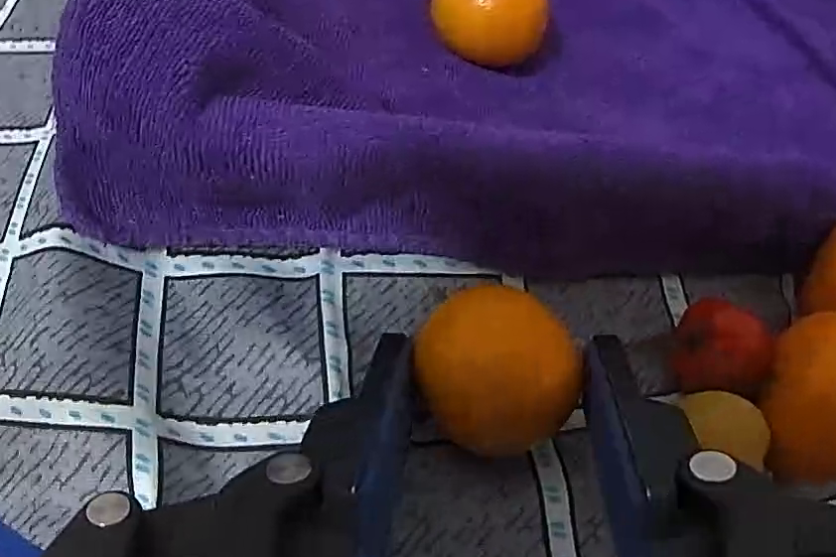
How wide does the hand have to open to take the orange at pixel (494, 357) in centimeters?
2.9
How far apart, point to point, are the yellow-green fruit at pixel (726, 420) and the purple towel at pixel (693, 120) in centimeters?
11.1
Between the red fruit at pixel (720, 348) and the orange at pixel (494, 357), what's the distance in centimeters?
5.3
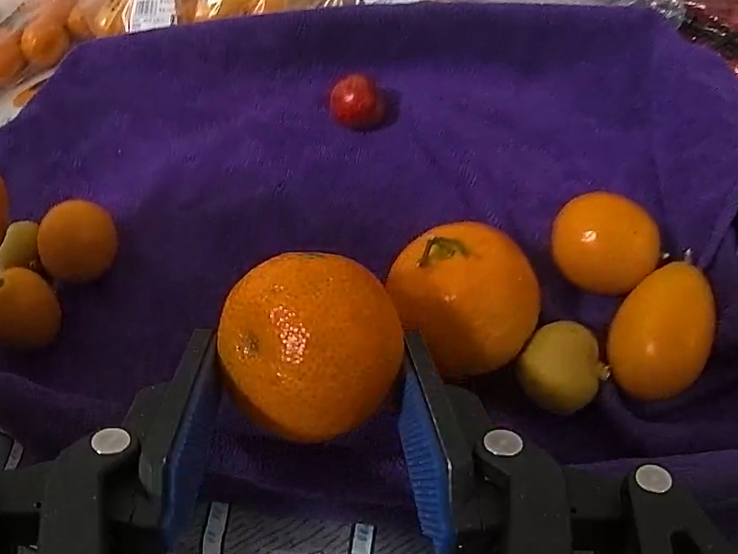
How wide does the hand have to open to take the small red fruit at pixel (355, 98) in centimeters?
2.3
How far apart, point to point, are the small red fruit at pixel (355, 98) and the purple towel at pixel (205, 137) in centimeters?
7.7
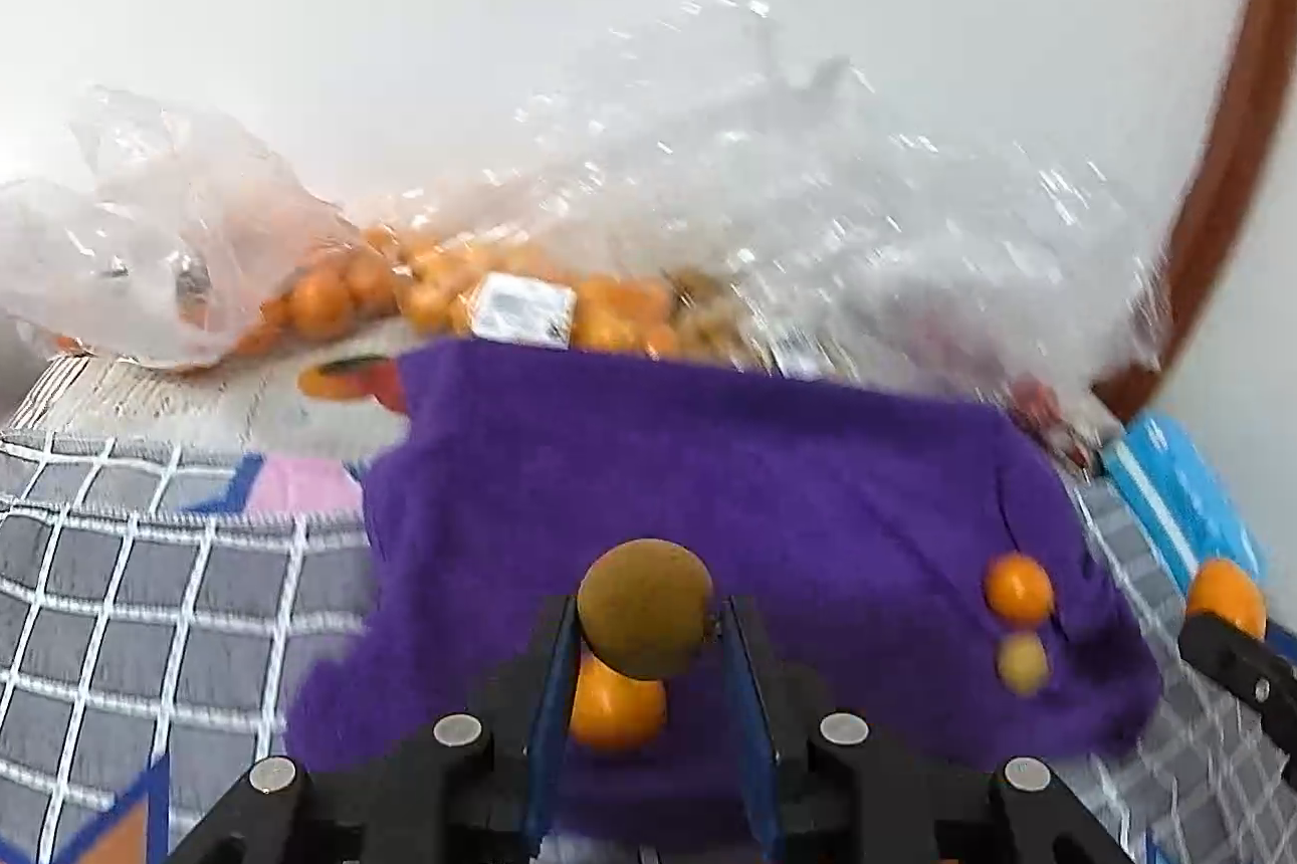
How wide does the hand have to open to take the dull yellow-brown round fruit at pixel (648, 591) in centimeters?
2.5
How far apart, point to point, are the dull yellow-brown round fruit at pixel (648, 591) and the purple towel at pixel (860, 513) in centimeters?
21.5
